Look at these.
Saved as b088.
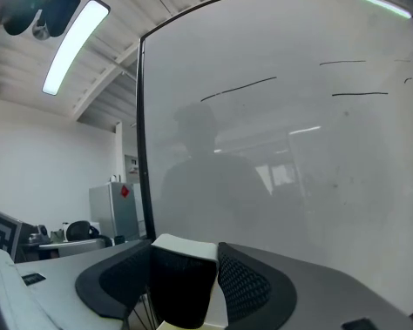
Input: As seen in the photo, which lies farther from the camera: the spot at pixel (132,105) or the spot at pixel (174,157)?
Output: The spot at pixel (132,105), by depth.
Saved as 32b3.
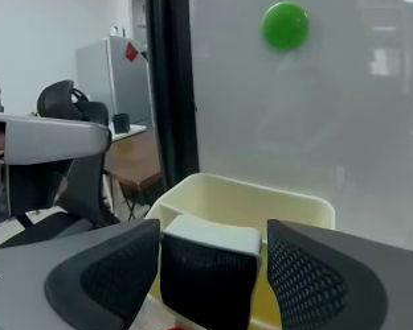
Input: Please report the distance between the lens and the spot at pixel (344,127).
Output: 0.134 meters, roughly.
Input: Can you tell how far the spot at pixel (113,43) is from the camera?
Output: 1.717 meters, roughly.
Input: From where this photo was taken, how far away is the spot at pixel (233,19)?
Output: The camera is 0.139 meters from the spot at pixel (233,19).
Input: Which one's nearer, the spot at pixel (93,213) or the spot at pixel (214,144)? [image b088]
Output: That would be the spot at pixel (214,144).
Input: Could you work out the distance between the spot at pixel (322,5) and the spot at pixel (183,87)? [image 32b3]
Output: Roughly 0.137 meters in a straight line.
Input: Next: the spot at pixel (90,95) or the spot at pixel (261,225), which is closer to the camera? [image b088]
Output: The spot at pixel (261,225) is closest.
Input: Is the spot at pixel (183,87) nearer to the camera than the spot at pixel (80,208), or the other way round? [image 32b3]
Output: That would be the spot at pixel (183,87).
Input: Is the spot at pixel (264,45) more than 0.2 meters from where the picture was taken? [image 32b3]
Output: Nope.
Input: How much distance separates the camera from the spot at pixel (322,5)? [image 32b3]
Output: 0.102 meters, roughly.
